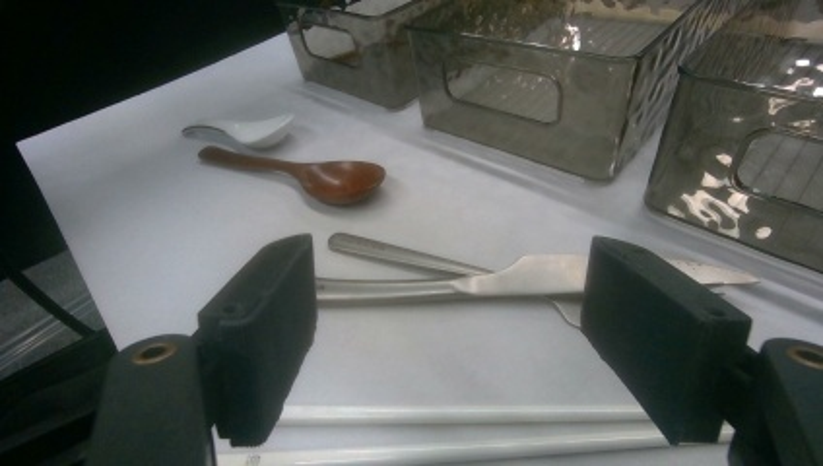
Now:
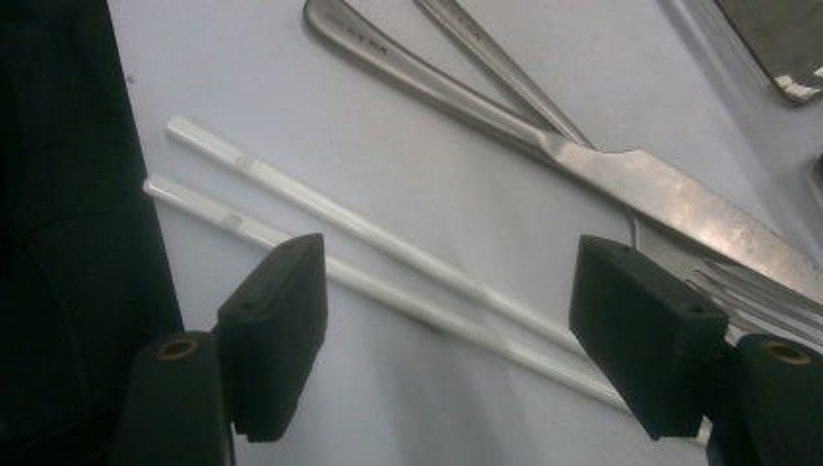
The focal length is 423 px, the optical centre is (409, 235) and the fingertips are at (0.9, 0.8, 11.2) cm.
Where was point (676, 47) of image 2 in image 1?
[514, 189]
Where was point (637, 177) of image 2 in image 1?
[533, 273]
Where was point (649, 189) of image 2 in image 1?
[545, 276]
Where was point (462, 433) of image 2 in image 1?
out of view
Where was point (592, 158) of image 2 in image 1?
[495, 278]
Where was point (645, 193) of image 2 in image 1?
[544, 280]
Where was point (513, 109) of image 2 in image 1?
[425, 278]
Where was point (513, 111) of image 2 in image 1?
[426, 279]
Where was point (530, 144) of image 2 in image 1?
[449, 293]
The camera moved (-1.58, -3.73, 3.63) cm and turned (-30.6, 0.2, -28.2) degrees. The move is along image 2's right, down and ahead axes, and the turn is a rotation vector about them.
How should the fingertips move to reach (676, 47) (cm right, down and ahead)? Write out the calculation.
Match in image 1: (514, 189)
Lens distortion: small
Without the rotation = (514, 189) rotated by (30.6, -0.2, 28.2) degrees = (605, 5)
Parallax in x = 605 - 676 = -71 px
Pixels from centre = 605 - 409 = 196 px
Depth = (focal length * move right - pixels from centre * move ahead) / parallax = (423 * (-1.58) - 196 * 3.63) / (-71) = (-668.34 - 711.48) / (-71) = -1379.82 / (-71) = 19.4 cm
Right of the camera: about 12.4 cm
Down from the camera: about -8.7 cm
Offset = (right, down, depth) - fingertips = (12.4, -8.7, 19.4) - (0.9, 0.8, 11.2) = (11.5, -9.5, 8.2) cm
Would closing now pinch that exact spot? no
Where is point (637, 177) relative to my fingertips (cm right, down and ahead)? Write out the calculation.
Match in image 1: (533, 273)
Lens distortion: small
Without the rotation = (533, 273) rotated by (30.6, -0.2, 28.2) degrees = (562, 105)
Parallax in x = 562 - 637 = -75 px
Pixels from centre = 562 - 409 = 153 px
Depth = (focal length * move right - pixels from centre * move ahead) / parallax = (423 * (-1.58) - 153 * 3.63) / (-75) = (-668.34 - 555.39) / (-75) = -1223.73 / (-75) = 16.3 cm
Right of the camera = (x - centre x) * depth / focal length = (637 - 409) * 16.3 / 423 = 8.8 cm
Down from the camera = (y - centre y) * depth / focal length = (177 - 235) * 16.3 / 423 = -2.2 cm
Offset = (right, down, depth) - fingertips = (8.8, -2.2, 16.3) - (0.9, 0.8, 11.2) = (7.9, -3.0, 5.1) cm
Would closing now pinch that exact spot? no
